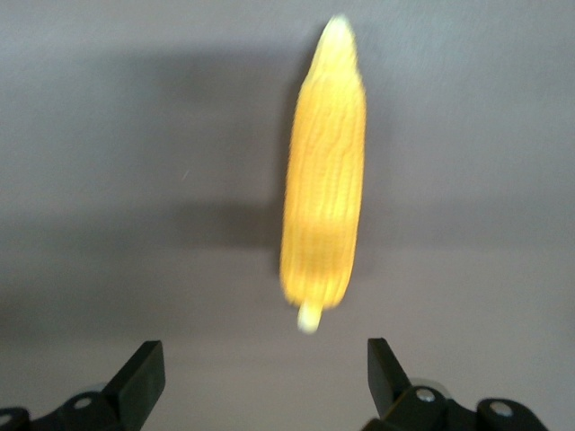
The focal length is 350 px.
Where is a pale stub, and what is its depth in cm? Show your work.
Pixel: (310, 316)
Edge pixels: (298, 314), (319, 321)
Size in pixels = √((319 − 298)² + (321 − 314)²) = 22 px
Physical size ≈ 1.7 cm
Distance = focal length × physical size / size in pixels = 350 × 1.7 / 22 = 27.0 cm
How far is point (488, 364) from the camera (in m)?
0.305
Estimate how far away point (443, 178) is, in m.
0.242
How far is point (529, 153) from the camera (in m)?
0.231
